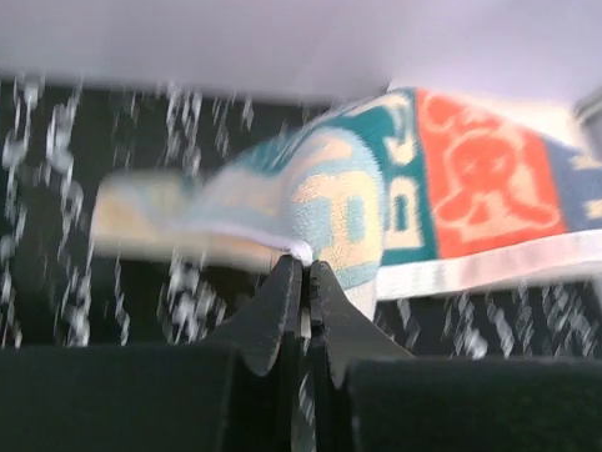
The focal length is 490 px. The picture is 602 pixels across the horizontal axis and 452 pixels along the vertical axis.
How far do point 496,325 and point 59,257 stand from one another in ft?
1.709

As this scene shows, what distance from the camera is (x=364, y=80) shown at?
64.0 centimetres

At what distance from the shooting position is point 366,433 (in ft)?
0.110

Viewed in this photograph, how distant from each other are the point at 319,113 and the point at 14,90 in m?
0.359

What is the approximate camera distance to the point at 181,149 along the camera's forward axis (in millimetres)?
564

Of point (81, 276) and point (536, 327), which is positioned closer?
point (81, 276)

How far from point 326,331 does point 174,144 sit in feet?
1.674

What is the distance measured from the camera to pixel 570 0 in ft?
1.807

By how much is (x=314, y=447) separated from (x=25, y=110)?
1.506 ft

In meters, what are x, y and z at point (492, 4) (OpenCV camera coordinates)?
(0.219, -0.253, 0.538)

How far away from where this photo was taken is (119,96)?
56.1 centimetres

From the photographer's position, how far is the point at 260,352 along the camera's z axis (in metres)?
0.077

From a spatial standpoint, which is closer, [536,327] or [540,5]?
[540,5]

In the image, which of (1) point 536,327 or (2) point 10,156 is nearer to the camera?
(2) point 10,156

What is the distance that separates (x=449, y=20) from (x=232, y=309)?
40.8cm

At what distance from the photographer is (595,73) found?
0.710 m

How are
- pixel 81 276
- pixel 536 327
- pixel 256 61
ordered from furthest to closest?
pixel 536 327, pixel 256 61, pixel 81 276

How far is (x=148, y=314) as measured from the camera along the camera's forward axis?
0.483 m

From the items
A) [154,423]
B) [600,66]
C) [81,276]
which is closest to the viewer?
[154,423]

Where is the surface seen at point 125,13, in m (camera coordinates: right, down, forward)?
(-0.171, -0.208, 0.470)

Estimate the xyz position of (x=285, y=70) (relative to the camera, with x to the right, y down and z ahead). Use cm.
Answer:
(-1.9, -19.2, 59.5)

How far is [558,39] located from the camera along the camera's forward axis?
618 millimetres

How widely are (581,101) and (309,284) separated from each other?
0.841 m
